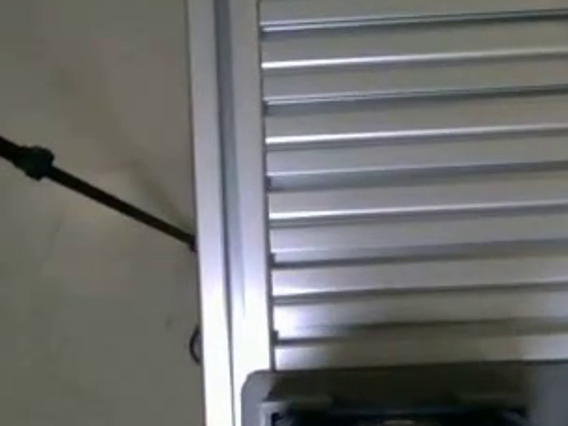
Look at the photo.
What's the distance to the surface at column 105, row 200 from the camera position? Approximately 3.2 feet.
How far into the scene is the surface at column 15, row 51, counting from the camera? Approximately 4.4 feet.
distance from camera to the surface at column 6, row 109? Approximately 4.3 feet.
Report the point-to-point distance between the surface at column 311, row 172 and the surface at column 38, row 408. Approximately 3.4 feet.
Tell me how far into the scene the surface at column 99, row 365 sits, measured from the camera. Approximately 4.1 feet.
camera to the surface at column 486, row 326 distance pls Approximately 1.2 feet.
